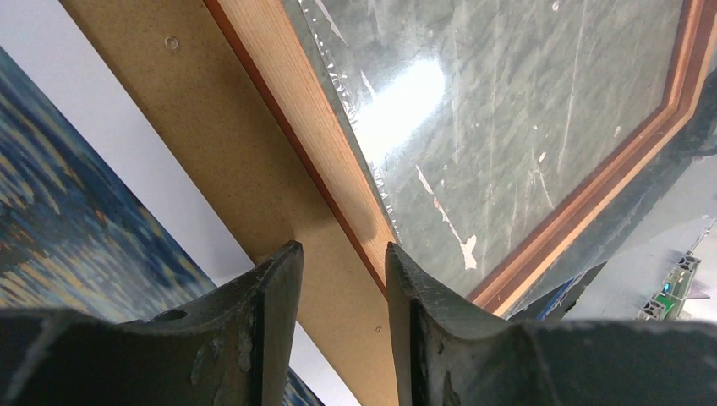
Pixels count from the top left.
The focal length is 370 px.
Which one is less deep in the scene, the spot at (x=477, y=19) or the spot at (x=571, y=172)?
The spot at (x=477, y=19)
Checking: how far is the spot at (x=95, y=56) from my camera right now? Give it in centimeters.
9.2 centimetres
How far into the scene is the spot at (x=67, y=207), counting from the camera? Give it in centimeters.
10.4 centimetres
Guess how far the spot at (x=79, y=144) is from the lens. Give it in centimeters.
9.8 centimetres
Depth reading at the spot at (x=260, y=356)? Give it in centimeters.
8.5 centimetres
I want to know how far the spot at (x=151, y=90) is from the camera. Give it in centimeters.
10.3 centimetres
